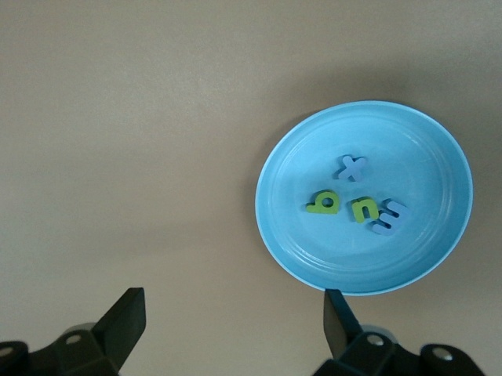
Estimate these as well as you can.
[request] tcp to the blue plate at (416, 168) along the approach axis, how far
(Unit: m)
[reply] 0.137
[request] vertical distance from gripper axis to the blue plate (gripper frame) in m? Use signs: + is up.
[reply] 0.073
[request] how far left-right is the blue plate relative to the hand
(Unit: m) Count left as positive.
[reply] -0.168
